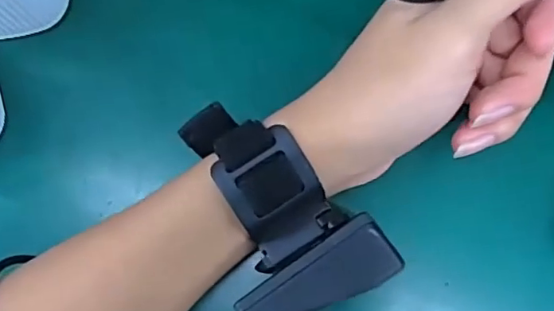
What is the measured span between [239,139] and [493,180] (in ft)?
0.48

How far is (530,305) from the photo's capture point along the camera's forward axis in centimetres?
28.4

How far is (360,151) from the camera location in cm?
21.8

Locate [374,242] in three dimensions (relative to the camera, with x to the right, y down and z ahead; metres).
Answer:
(0.040, 0.036, 0.227)

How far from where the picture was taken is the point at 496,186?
29.0 cm

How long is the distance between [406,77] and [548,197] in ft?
0.42

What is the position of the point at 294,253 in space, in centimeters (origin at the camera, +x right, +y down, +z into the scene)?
(0.7, 4.2, 23.1)

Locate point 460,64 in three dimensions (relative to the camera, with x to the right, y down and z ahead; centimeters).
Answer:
(6.4, -3.1, 20.2)

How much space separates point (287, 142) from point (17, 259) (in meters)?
0.13

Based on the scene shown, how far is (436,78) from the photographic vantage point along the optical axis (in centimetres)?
20.3

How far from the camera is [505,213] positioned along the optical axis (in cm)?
29.0

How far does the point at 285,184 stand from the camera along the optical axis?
0.21m

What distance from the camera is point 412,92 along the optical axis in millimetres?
206

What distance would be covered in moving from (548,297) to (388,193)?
0.10m

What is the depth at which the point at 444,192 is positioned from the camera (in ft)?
0.97

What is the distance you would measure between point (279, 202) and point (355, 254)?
0.04m

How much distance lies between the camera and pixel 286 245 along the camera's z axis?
0.758 feet
